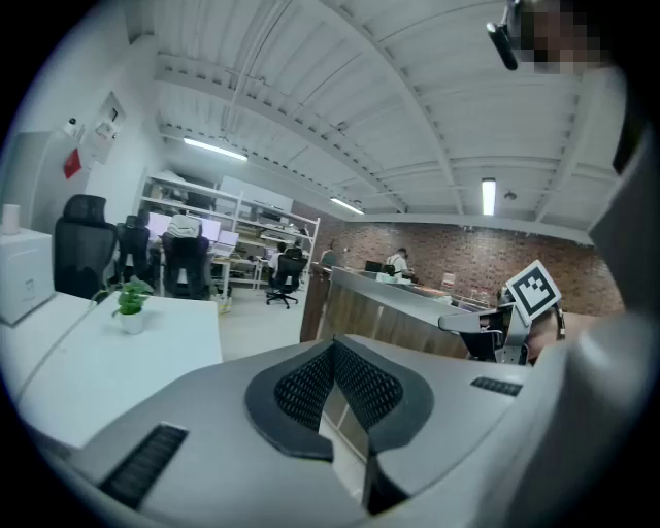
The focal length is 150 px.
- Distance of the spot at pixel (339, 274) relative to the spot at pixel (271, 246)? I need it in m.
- About 2.80 metres, straight-line.
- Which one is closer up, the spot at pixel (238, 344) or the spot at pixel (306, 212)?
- That's the spot at pixel (238, 344).
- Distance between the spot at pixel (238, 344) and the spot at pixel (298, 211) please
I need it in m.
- Approximately 4.41 metres.
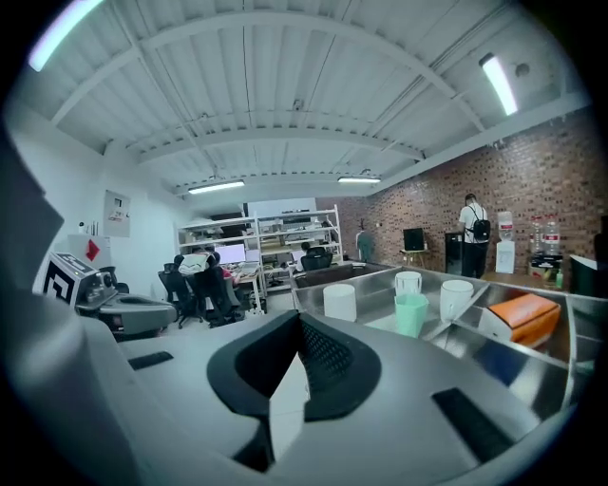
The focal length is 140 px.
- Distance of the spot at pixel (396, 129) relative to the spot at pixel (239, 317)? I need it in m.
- About 4.06 metres, straight-line.
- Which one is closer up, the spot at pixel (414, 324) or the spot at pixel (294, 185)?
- That's the spot at pixel (414, 324).
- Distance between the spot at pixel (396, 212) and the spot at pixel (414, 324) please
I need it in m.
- Approximately 4.11 metres.
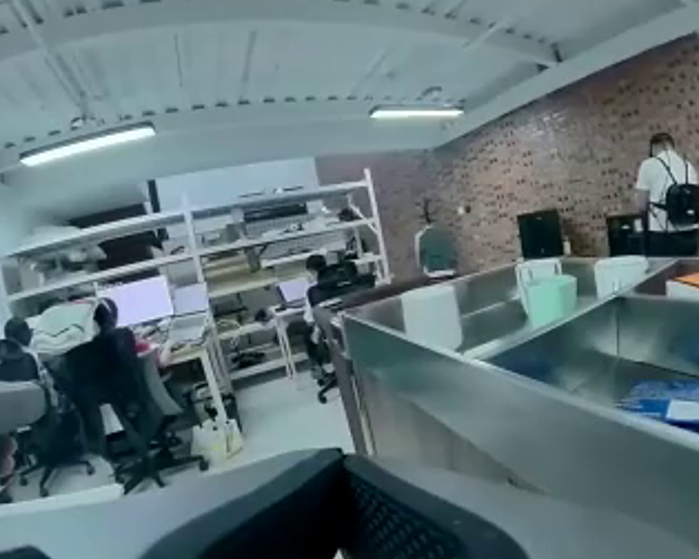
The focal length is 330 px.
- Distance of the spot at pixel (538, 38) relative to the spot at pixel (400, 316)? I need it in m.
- About 3.66 metres, straight-line.
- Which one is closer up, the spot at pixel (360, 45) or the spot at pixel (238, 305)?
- That's the spot at pixel (360, 45).
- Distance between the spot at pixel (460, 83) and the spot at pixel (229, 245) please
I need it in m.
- Approximately 3.22 metres.
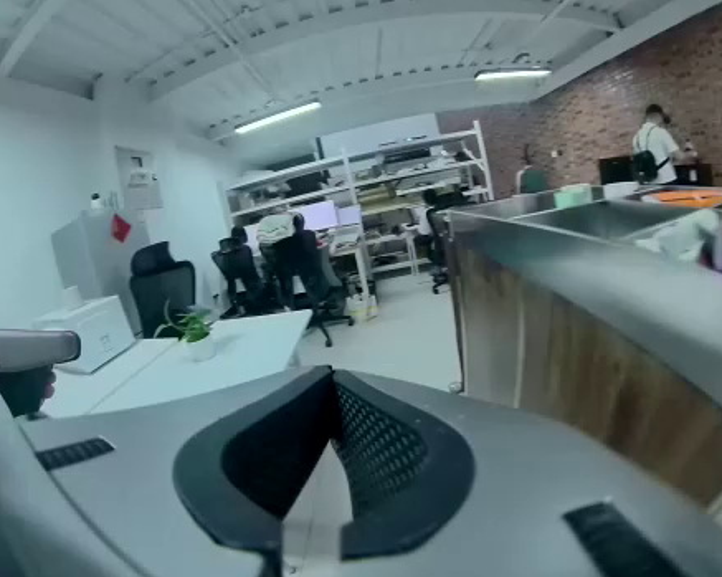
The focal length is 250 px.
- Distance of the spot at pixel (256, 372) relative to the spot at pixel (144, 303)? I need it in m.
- About 1.18 metres, straight-line.
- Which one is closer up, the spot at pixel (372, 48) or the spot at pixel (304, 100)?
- That's the spot at pixel (372, 48).
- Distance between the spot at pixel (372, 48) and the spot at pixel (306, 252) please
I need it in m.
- Approximately 2.44 metres.
